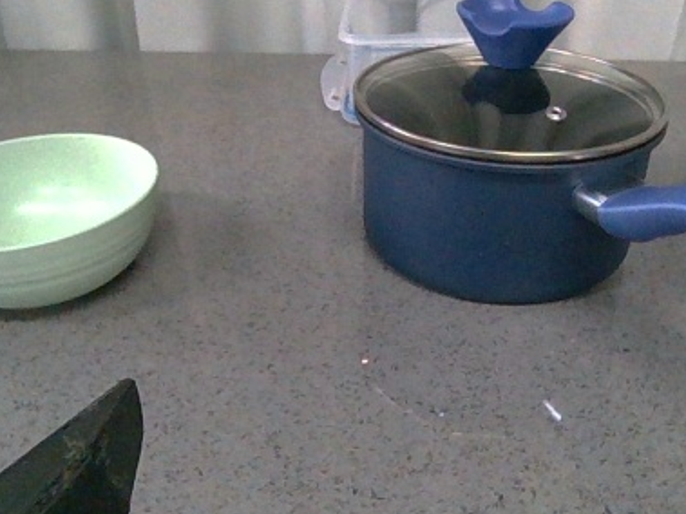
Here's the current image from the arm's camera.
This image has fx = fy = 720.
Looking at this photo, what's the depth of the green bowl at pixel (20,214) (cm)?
It's about 44.2 centimeters away.
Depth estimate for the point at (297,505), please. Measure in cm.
It's about 27.8 centimeters away.
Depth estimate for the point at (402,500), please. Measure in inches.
Maybe 11.0 inches.
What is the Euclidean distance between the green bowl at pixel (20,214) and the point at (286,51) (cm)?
Looks like 44.1 centimeters.
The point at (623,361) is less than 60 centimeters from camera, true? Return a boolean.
true
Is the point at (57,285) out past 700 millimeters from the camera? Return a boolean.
false
